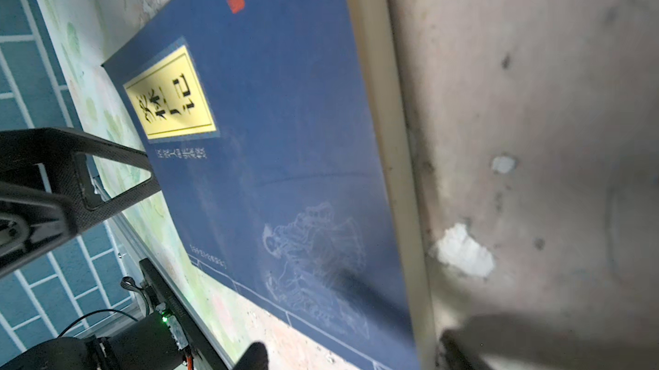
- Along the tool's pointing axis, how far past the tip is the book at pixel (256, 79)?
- 0.031 metres
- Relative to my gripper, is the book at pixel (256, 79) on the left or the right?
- left
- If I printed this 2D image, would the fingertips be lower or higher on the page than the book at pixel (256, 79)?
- lower
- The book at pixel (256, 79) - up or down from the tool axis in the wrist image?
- up
